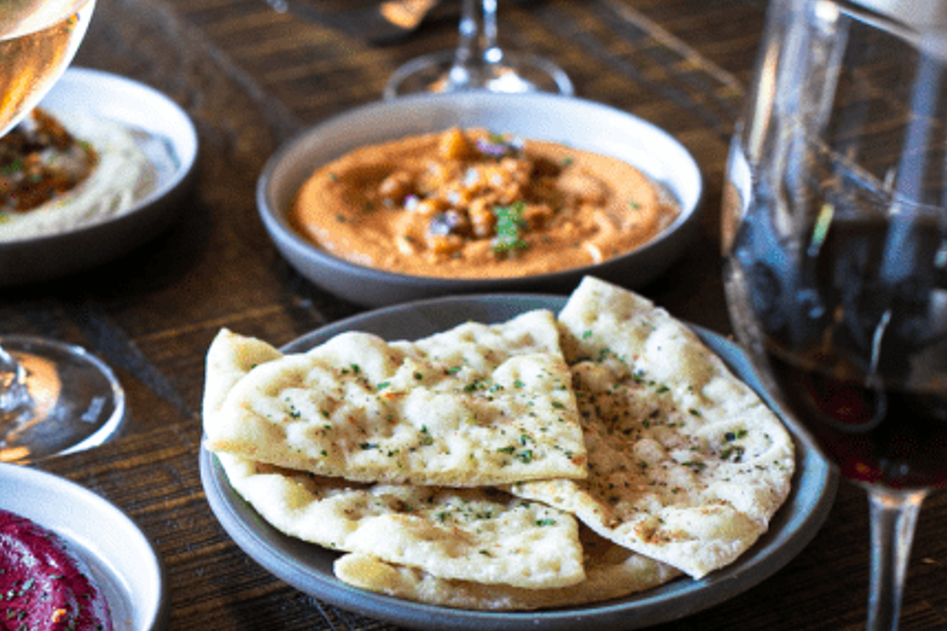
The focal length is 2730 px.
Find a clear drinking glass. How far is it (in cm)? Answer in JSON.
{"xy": [910, 332], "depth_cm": 61.1}
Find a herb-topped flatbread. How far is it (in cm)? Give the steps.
Pixel: (504, 453)
Endpoints: (208, 444), (791, 466)
Span in pixels = sqrt((791 - 208)**2 + (466 - 444)**2) = 583 px
Actual span ~ 16.8 cm
Depth = focal length * actual span / span in pixels = 2730 * 16.8 / 583 = 78.7 cm
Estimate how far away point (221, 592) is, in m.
0.796
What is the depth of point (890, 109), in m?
0.594
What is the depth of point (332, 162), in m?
1.018
